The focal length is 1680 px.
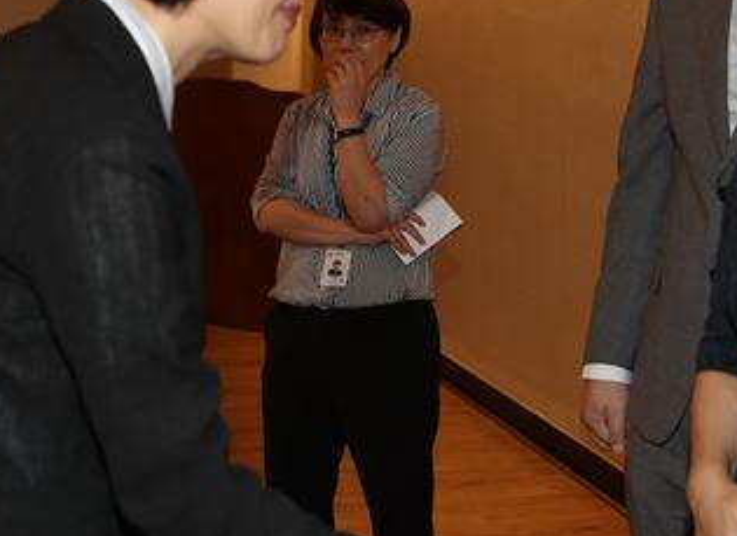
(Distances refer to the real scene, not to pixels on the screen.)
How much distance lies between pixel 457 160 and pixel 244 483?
698 centimetres

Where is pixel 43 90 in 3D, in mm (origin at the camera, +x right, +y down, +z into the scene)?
(-321, -176, 1685)

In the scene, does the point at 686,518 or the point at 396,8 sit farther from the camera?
the point at 396,8

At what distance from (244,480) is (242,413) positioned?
6.07m

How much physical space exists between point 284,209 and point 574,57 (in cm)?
265

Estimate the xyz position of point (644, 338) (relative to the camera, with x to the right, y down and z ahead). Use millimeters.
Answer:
(476, 122, 2874)

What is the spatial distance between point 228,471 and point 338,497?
4.83 metres

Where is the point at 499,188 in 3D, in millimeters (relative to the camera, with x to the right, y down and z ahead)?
(623, -379, 7968)

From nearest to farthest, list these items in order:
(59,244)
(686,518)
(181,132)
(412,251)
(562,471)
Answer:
1. (59,244)
2. (686,518)
3. (412,251)
4. (562,471)
5. (181,132)

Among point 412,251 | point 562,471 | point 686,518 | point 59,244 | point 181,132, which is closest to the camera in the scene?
point 59,244

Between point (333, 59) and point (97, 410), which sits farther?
point (333, 59)

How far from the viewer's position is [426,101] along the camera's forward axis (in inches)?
183

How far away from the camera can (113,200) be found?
1.64 metres

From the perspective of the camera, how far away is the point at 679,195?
2817 mm

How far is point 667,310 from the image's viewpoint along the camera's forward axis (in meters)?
2.77

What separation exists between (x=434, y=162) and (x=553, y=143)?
102 inches

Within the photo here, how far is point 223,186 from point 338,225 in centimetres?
599

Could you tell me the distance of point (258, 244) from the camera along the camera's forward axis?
33.1 ft

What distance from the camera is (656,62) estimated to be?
9.66 ft

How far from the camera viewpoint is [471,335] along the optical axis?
852 centimetres

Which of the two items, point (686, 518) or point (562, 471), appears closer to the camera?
point (686, 518)

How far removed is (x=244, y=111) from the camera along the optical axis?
10313mm

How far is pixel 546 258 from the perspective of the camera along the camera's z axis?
7262 millimetres
